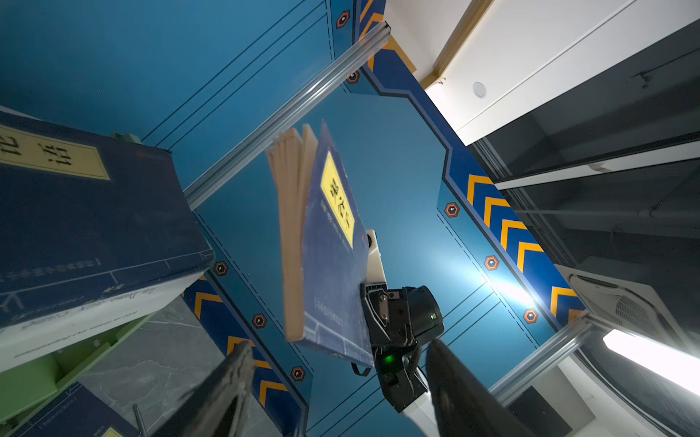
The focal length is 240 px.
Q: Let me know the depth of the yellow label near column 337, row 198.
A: 18.4 cm
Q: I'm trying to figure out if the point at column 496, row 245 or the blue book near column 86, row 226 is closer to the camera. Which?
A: the blue book near column 86, row 226
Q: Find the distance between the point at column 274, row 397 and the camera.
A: 76.8 cm
